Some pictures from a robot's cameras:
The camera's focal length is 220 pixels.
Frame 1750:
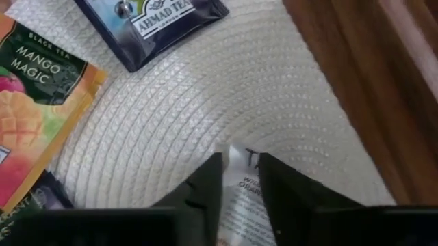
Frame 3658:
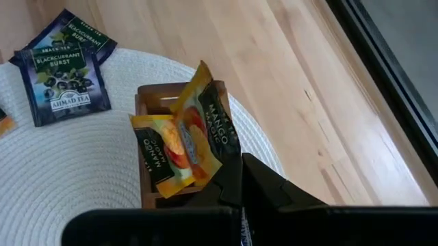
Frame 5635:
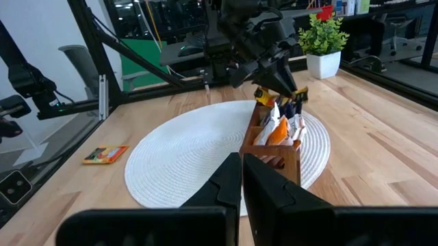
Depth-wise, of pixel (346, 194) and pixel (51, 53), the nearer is pixel (346, 194).
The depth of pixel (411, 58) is two hundred ninety-nine centimetres.
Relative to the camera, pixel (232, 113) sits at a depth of fifty-three centimetres.
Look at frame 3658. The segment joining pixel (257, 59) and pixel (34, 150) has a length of twenty-five centimetres.
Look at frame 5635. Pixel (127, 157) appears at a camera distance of forty-four centimetres.
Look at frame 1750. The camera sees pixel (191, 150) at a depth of eleven centimetres.
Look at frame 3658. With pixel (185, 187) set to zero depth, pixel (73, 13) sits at nine centimetres.
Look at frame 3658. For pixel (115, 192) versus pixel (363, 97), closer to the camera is pixel (115, 192).
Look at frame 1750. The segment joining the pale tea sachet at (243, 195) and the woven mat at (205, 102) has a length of five centimetres.
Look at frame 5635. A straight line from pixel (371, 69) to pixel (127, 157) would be sixty-six centimetres long.
